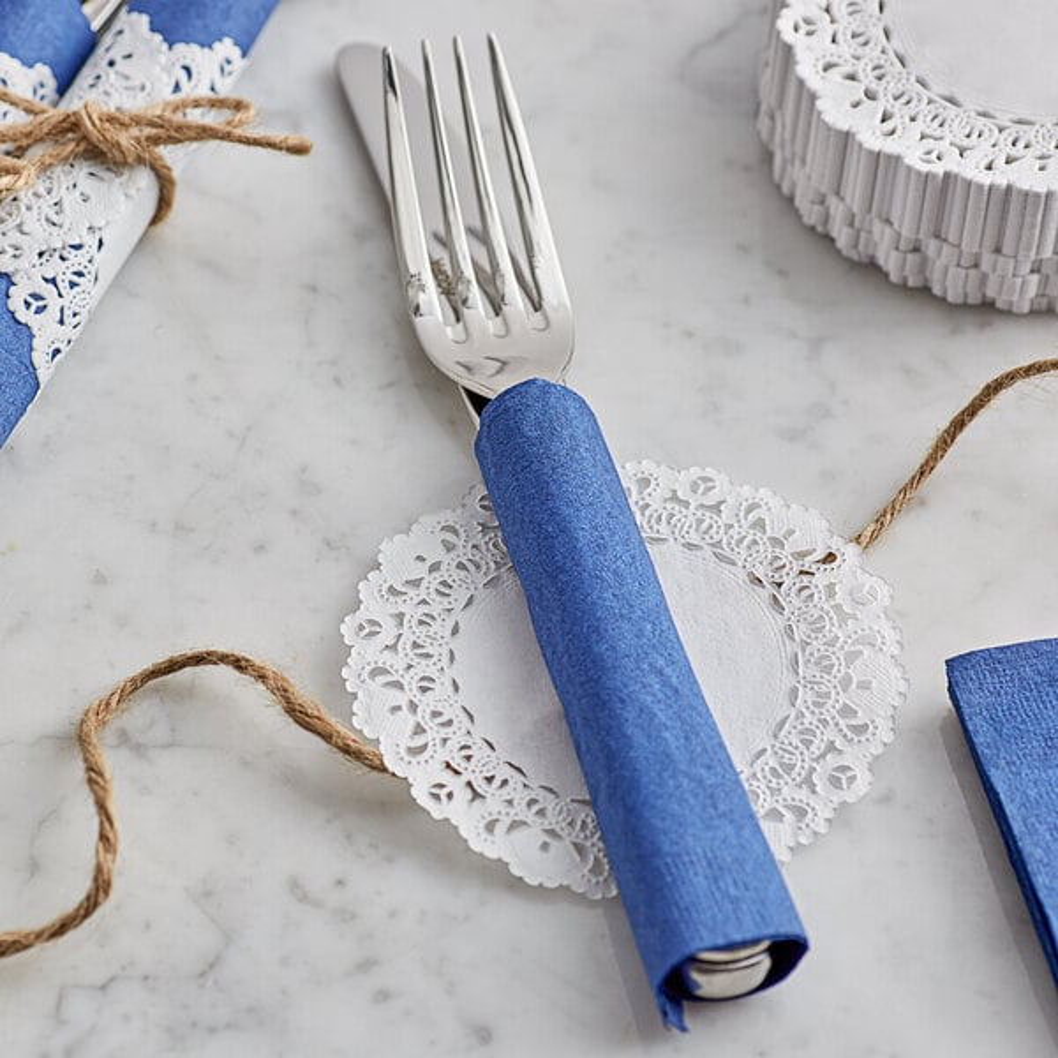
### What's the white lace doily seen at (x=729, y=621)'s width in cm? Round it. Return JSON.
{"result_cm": 10}

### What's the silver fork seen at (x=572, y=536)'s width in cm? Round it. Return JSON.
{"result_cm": 2}

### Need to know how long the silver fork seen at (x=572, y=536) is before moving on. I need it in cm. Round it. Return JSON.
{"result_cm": 18}

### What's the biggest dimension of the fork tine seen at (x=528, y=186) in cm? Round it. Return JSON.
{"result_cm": 6}

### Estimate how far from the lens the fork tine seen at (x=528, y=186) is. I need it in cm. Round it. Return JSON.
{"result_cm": 50}

